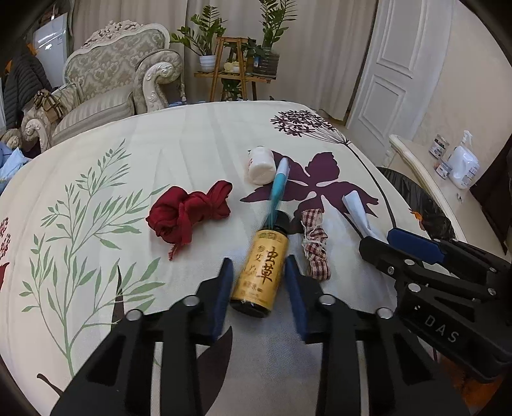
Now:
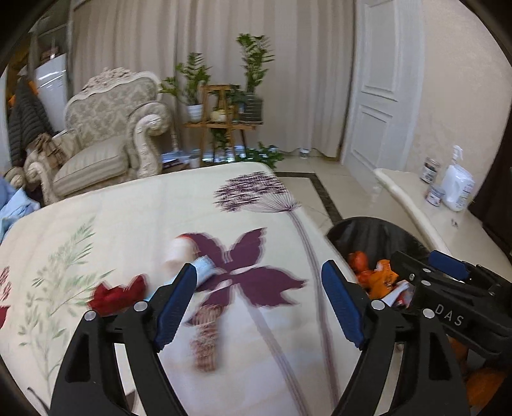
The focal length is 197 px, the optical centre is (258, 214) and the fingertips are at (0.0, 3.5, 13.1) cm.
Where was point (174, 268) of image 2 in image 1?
[259, 176]
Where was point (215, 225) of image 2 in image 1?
[283, 146]
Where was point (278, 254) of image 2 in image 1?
[351, 175]
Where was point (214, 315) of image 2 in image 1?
[320, 218]
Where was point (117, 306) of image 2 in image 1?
[194, 217]
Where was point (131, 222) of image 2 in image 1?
[180, 140]
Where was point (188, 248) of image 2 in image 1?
[273, 157]
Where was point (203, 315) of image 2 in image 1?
[309, 218]
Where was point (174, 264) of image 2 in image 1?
[263, 169]
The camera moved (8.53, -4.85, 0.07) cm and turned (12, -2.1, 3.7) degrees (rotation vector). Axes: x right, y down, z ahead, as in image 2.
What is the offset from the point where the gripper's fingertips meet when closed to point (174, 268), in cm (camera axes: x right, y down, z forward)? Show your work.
Match in image 1: (259, 176)
Lens distortion: too large to triangulate
Depth by eye ≈ 16.5 cm
Right of the camera ≈ -7.7 cm
Down from the camera ≈ 4.9 cm
Offset = (right, down, depth) − fingertips = (-7.7, 4.9, 16.5) − (0.0, 3.5, 13.1) = (-7.7, 1.4, 3.4) cm
Between the fingers? no
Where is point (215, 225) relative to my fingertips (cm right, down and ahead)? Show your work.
Match in image 1: (283, 146)
Lens distortion: small
Without the rotation = (283, 146) rotated by (-12, 2.1, -3.7) degrees = (286, 188)
Parallax in x = 286 − 215 = 71 px
Pixels from centre = 286 − 258 = 28 px
Depth = (focal length × move right − pixels from centre × move ahead) / parallax = (197 × 8.53 − 28 × 0.07) / 71 = (1680.41 − 1.96) / 71 = 1678.45 / 71 = 23.6 cm
Right of the camera = (x − centre x) × depth / focal length = (215 − 258) × 23.6 / 197 = -5.2 cm
Down from the camera = (y − centre y) × depth / focal length = (225 − 214) × 23.6 / 197 = 1.3 cm
Offset = (right, down, depth) − fingertips = (-5.2, 1.3, 23.6) − (0.0, 3.5, 13.1) = (-5.2, -2.2, 10.5) cm
Between the fingers? no
